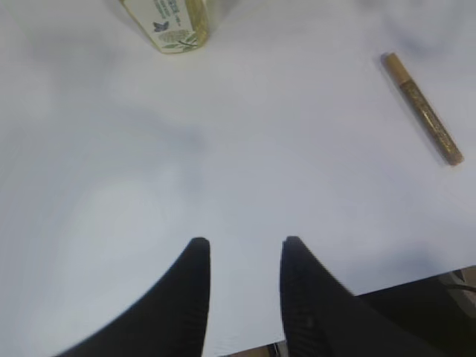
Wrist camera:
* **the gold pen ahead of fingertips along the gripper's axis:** 0.265 metres
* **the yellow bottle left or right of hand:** left
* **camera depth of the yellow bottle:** 0.319 metres
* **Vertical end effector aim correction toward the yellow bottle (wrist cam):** up
